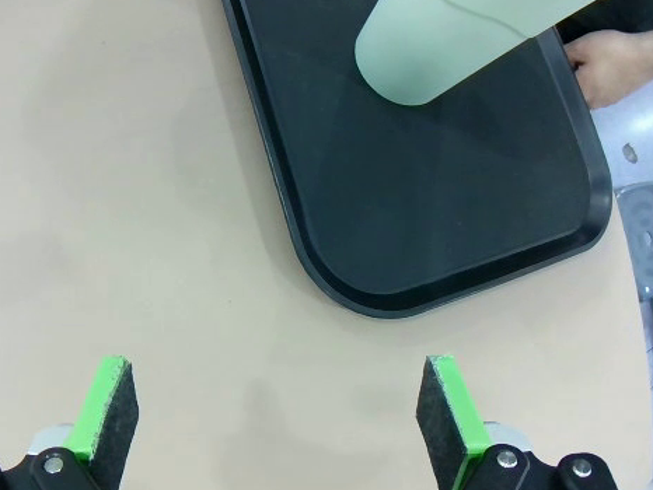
The surface at (98, 139) is how far from the surface at (482, 409)?
[A] 14 centimetres [B] 3 centimetres [C] 29 centimetres [D] 7 centimetres
C

How far away from the viewer does the surface at (261, 63) sit?
[A] 15 centimetres [B] 21 centimetres [C] 30 centimetres [D] 43 centimetres
C

is the surface at (520, 384) further away than 70 centimetres from cam
[A] No [B] Yes
A

